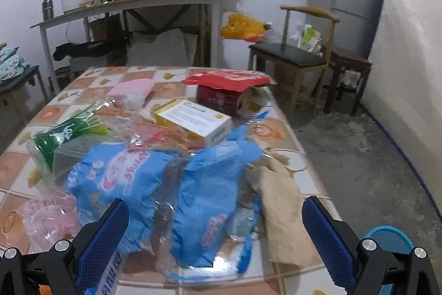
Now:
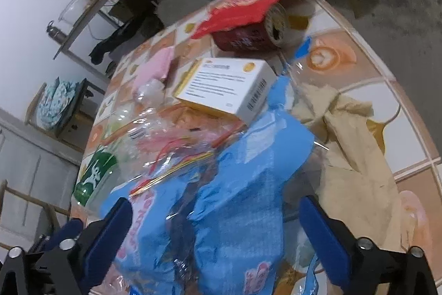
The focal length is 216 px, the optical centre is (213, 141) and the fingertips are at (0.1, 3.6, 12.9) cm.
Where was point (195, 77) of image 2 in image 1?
[175, 108]
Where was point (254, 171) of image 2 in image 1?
[229, 154]
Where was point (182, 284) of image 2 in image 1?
[154, 224]
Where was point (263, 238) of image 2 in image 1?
[225, 197]
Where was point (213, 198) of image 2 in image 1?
[201, 163]
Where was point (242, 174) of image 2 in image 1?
[220, 156]
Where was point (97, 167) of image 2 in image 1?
[70, 129]
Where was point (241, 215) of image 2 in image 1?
[216, 177]
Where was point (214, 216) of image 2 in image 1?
[201, 172]
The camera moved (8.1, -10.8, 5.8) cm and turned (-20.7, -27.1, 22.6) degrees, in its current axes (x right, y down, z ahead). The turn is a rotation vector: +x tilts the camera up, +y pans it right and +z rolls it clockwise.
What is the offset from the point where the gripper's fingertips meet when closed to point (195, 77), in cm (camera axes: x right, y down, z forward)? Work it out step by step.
Match in image 1: (175, 108)
Lens distortion: small
Corrected for the turn = (175, 108) rotated by (20.7, 27.1, -22.6) degrees = (251, 18)
Shift in y = 18 - 77 = -59 px
Pixels from centre = 18 - 141 = -123 px
Depth = (focal length * move down - pixels from centre * move ahead) / shift = (216 * (-10.8) - (-123) * 5.8) / (-59) = (-2332.8 - (-713.4)) / (-59) = -1619.4 / (-59) = 27.4 cm
Right of the camera ≈ -2.4 cm
Down from the camera ≈ -8.3 cm
From the fingertips = (right, down, depth) - fingertips = (-2.4, -8.3, 27.4) - (0.1, 3.6, 12.9) = (-2.5, -11.9, 14.5) cm
Between the fingers? no
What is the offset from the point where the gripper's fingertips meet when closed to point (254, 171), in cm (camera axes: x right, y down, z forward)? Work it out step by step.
Match in image 1: (229, 154)
Lens distortion: small
Corrected for the turn = (229, 154) rotated by (20.7, 27.1, -22.6) degrees = (334, 37)
Shift in y = 37 - 171 = -134 px
Pixels from centre = 37 - 141 = -104 px
Depth = (focal length * move down - pixels from centre * move ahead) / shift = (216 * (-10.8) - (-104) * 5.8) / (-134) = (-2332.8 - (-603.2)) / (-134) = -1729.6 / (-134) = 12.9 cm
Right of the camera = (x - centre x) * depth / focal length = (254 - 213) * 12.9 / 216 = 2.4 cm
Down from the camera = (y - centre y) * depth / focal length = (171 - 141) * 12.9 / 216 = 1.8 cm
From the fingertips = (right, down, depth) - fingertips = (2.4, 1.8, 12.9) - (0.1, 3.6, 12.9) = (2.3, -1.8, 0.0) cm
Between the fingers? maybe
